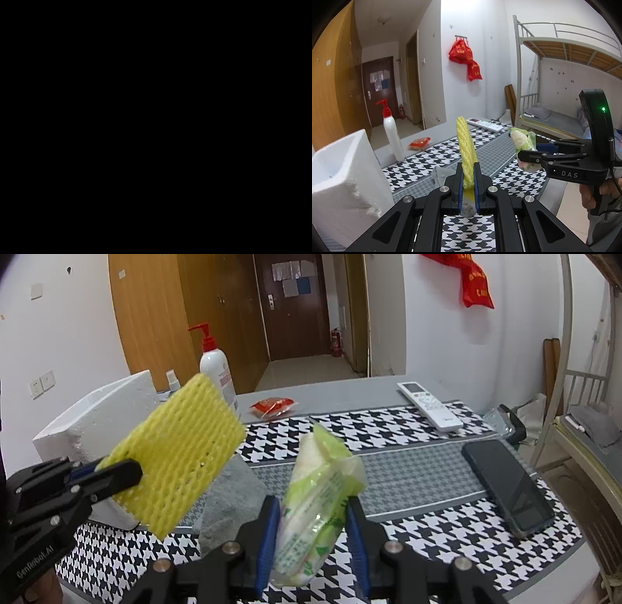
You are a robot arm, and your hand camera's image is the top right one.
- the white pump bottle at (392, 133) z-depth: 12 in
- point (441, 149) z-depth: 16 in
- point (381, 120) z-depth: 116 in
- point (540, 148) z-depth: 7 in
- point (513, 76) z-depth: 85 in
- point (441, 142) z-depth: 17 in
